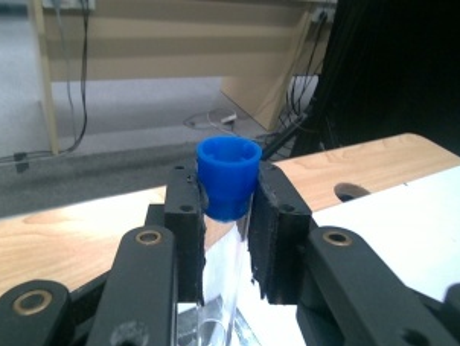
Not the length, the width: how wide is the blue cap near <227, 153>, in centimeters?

1.7 centimeters

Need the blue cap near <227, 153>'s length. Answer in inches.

1.0 inches

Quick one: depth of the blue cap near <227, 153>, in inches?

4.2 inches

